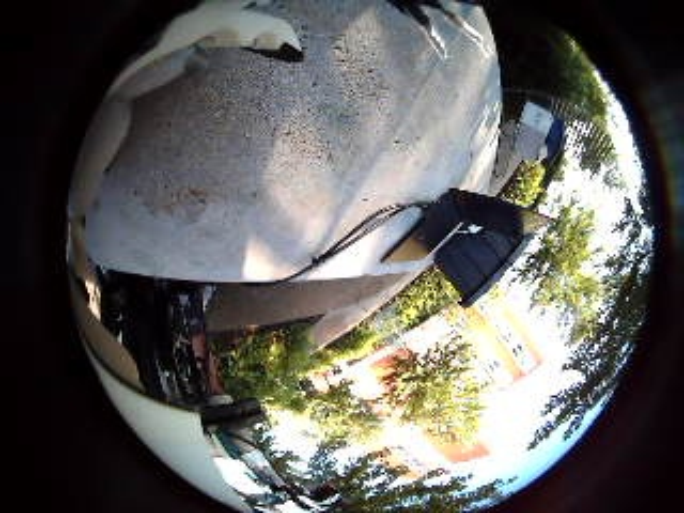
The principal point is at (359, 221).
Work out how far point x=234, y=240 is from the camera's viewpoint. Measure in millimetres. 145 millimetres.
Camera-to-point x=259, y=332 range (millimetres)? 1515 millimetres.
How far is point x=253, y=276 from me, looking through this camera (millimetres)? 203 millimetres.
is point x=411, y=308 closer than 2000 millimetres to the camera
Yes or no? No.
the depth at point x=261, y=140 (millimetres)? 97 millimetres.
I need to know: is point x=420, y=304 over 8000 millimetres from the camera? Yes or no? No.
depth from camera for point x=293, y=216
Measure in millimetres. 170 millimetres.
